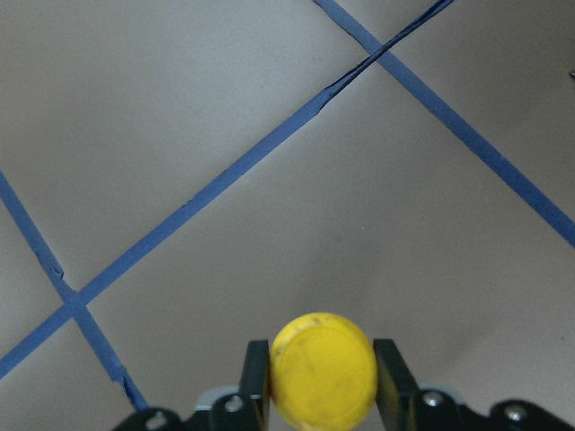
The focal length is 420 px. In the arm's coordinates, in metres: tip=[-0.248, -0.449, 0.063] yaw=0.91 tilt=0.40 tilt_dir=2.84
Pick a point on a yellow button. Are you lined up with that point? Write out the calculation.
Yellow button: at (322, 358)
Going straight down, the gripper lands at: (320, 365)
Gap right in the image: about 0.003 m
Gap up in the image: about 0.003 m
Image right, in the arm's axes = (cos(yaw), sin(yaw)) = (cos(0.91), sin(0.91)) = (0.614, 0.790)
Image up, in the arm's axes = (-sin(yaw), cos(yaw)) = (-0.790, 0.614)
Move = gap right * image right + gap up * image up = 0.003 * (0.614, 0.790) + 0.003 * (-0.790, 0.614) = (-0.001, 0.004) m
Target = tip + move = (-0.248, -0.449) + (-0.001, 0.004) = (-0.249, -0.445) m
Distance to move = sqrt((-0.001)^2 + 0.004^2) = 0.004 m
Lined up (within 0.02 m)? 0.004 < 0.02, so yes
